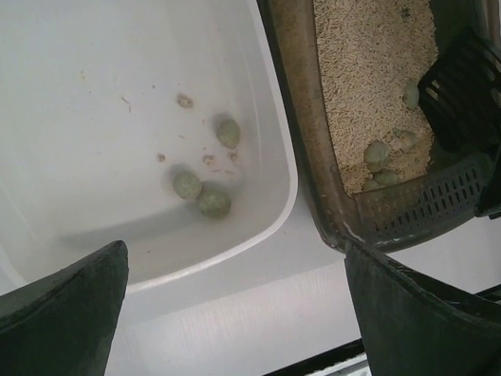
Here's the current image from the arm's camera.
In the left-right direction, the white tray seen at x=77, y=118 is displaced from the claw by 16.4 centimetres left.
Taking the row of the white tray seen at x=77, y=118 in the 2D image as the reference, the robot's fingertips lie below it.
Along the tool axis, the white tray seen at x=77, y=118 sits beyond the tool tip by 22.8 centimetres.
